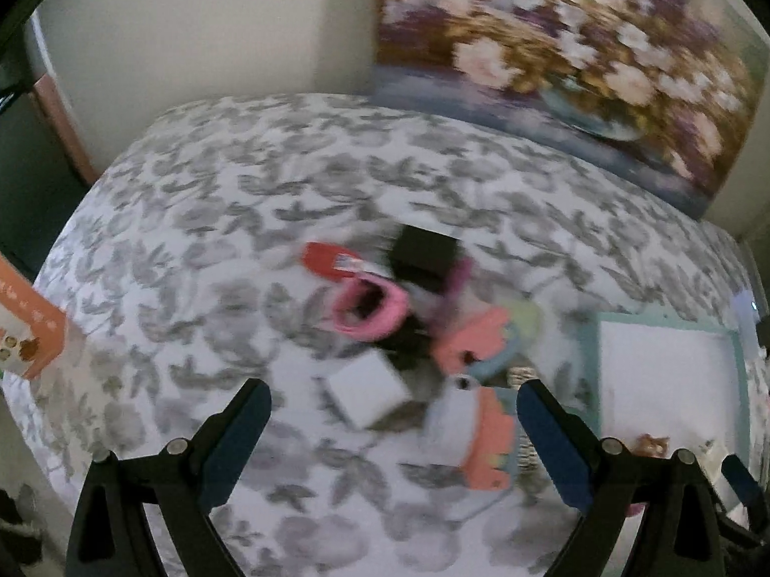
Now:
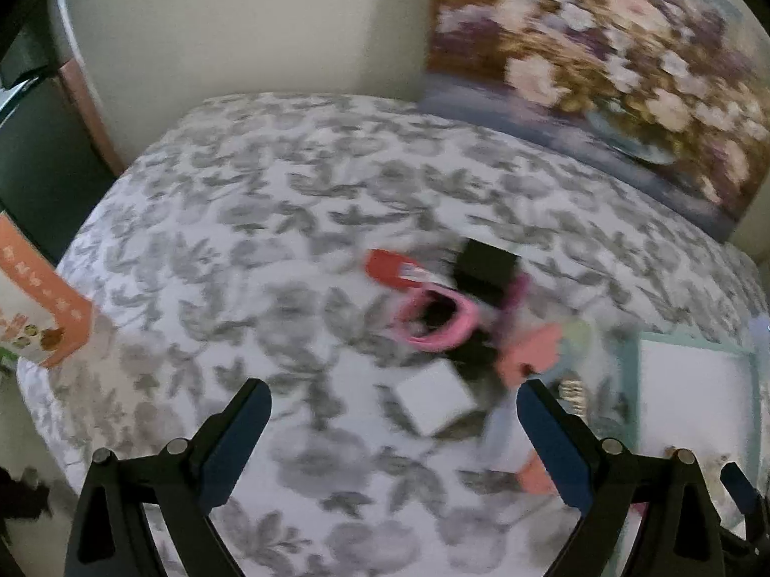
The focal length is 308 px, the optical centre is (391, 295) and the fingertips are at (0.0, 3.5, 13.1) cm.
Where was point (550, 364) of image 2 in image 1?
[496, 351]
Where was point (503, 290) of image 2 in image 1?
[443, 276]
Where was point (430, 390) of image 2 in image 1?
[363, 381]
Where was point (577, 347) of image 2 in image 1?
[528, 332]
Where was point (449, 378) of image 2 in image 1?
[381, 368]
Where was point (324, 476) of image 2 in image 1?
[268, 469]
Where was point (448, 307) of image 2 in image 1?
[379, 296]
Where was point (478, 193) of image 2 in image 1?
[425, 180]
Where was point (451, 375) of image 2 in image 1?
[383, 365]
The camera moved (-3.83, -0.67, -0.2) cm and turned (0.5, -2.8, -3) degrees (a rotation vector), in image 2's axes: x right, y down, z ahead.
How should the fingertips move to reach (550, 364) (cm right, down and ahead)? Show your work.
Same point in image 1: (496, 351)
Lens distortion: too large to triangulate
Depth ≈ 20.8 cm
Right of the camera ≈ 12.1 cm
Down from the camera ≈ 5.3 cm
From the fingertips = (right, down, depth) − fingertips = (12.1, 5.3, 20.8) − (0.0, 3.5, 13.1) = (12.1, 1.8, 7.7) cm
Between the fingers? no
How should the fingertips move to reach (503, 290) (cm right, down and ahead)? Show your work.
Same point in image 1: (443, 276)
Lens distortion: too large to triangulate
Depth ≈ 22.9 cm
Right of the camera ≈ 8.8 cm
Down from the camera ≈ -0.4 cm
From the fingertips = (right, down, depth) − fingertips = (8.8, -0.4, 22.9) − (0.0, 3.5, 13.1) = (8.8, -3.9, 9.8) cm
Between the fingers? no
